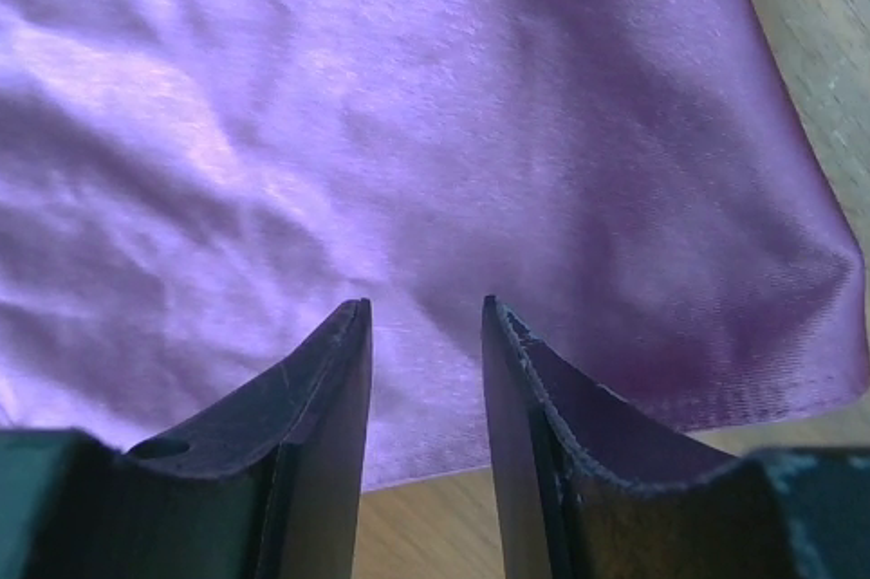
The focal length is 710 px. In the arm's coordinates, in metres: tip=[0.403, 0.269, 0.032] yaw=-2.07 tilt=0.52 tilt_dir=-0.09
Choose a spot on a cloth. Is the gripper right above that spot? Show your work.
Cloth: pixel (210, 62)
Where the gripper would land: (438, 283)
Error right in the picture ≈ -0.052 m
Error up in the picture ≈ 0.047 m
Picture right, in the arm's axes = (cos(yaw), sin(yaw)) = (cos(-2.07), sin(-2.07)) = (-0.479, -0.878)
Picture up, in the arm's axes = (-sin(yaw), cos(yaw)) = (0.878, -0.479)
Move = error right × picture right + error up × picture up = -0.052 × (-0.479, -0.878) + 0.047 × (0.878, -0.479) = (0.066, 0.023) m
Goal = tip + move = (0.403, 0.269) + (0.066, 0.023) = (0.469, 0.292) m
Distance to move = √(0.066² + 0.023²) = 0.070 m
Lined up (within 0.02 m)? 0.070 ≥ 0.02, so no
